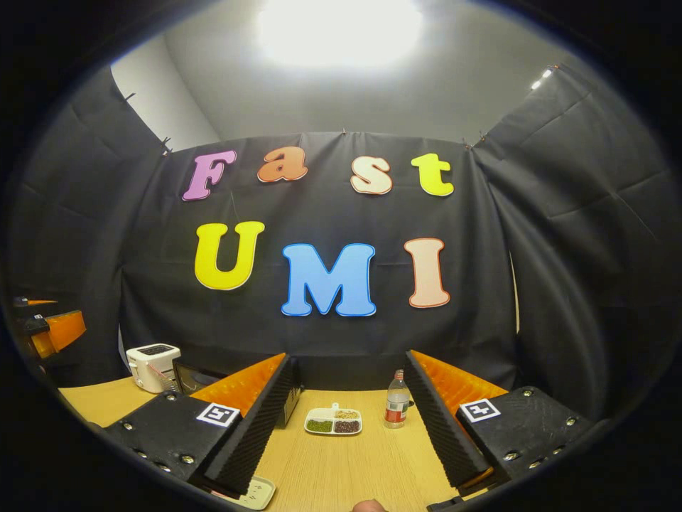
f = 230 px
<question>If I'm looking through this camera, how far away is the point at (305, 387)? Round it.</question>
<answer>27 in</answer>
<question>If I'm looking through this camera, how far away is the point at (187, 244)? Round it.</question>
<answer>32 in</answer>
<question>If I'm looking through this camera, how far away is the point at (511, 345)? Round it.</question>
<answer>26 in</answer>
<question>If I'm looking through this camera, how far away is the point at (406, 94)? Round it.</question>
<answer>60 in</answer>
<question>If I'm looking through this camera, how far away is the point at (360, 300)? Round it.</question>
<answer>30 in</answer>
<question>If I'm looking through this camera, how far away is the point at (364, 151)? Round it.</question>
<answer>37 in</answer>
